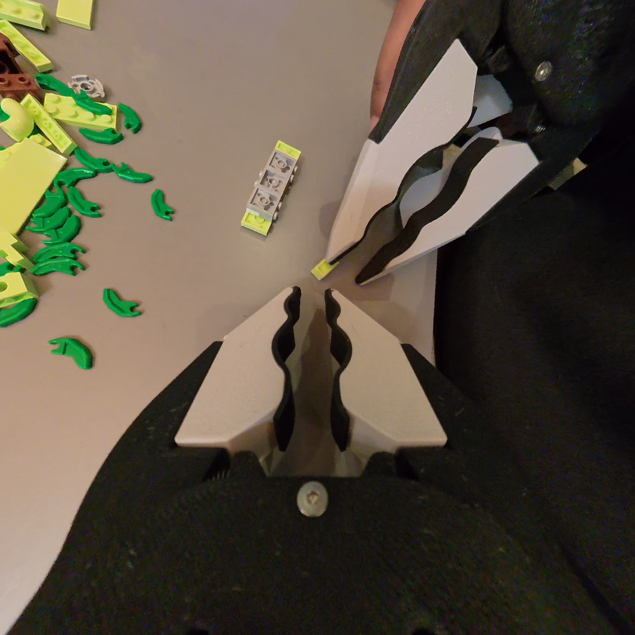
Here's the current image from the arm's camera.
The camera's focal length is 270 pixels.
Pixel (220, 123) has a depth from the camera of 176 mm.
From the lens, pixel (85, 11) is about 164 mm away.
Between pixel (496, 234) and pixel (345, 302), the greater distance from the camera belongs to pixel (496, 234).
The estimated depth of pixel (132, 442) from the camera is 64 mm.
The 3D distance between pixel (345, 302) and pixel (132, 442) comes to 88 mm.
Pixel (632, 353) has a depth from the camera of 124 mm.
